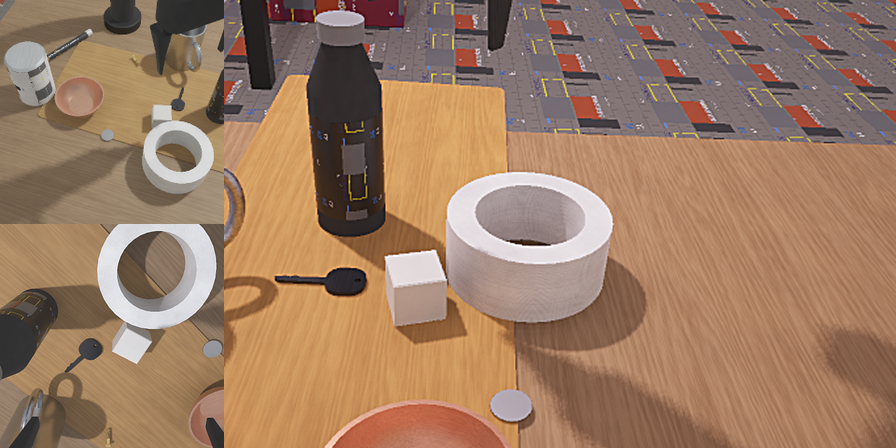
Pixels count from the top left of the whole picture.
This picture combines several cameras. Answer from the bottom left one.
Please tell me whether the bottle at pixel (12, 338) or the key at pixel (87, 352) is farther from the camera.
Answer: Looks like the key.
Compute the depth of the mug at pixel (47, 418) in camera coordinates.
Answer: It's about 335 mm away.
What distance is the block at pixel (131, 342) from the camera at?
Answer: About 302 mm from the camera.
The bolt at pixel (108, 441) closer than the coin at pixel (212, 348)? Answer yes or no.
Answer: no
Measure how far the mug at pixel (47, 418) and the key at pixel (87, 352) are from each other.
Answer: They're about 93 mm apart.
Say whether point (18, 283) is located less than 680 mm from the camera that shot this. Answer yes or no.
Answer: yes
